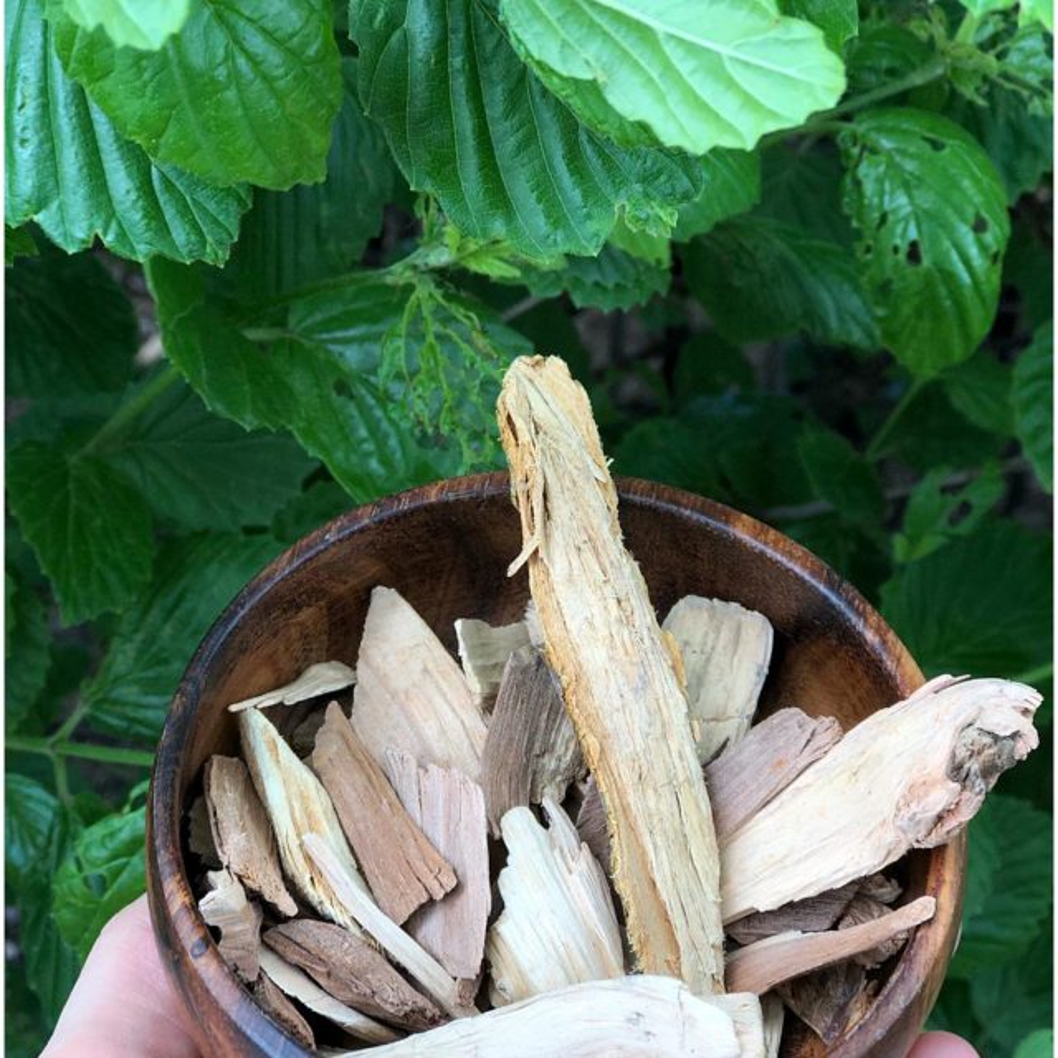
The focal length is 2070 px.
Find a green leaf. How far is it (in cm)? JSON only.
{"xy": [926, 232], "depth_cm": 43.1}
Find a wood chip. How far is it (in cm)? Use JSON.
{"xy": [612, 675], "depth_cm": 35.2}
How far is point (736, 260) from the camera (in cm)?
49.2
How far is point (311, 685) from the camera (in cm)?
37.3
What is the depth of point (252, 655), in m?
0.361
